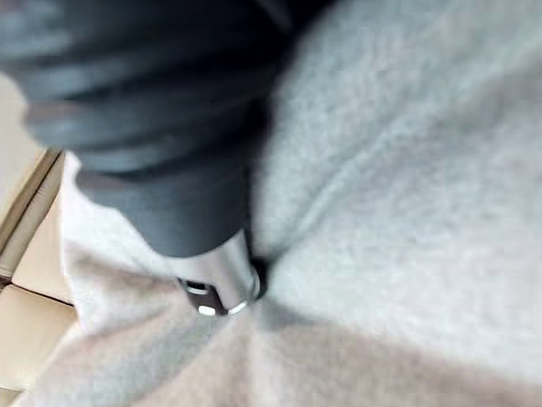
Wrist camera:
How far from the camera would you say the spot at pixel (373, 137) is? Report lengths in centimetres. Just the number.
7
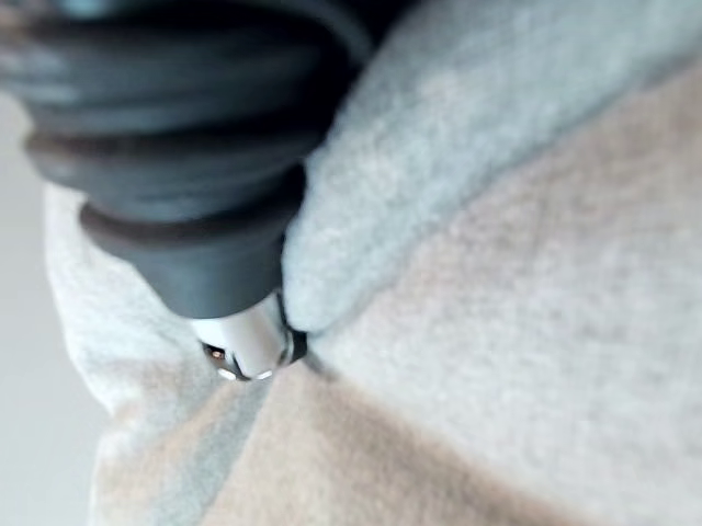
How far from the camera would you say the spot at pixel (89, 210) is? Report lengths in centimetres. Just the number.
7
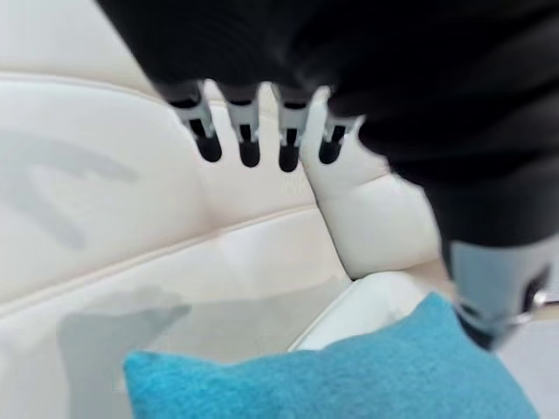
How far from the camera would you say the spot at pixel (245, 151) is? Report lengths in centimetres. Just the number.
17
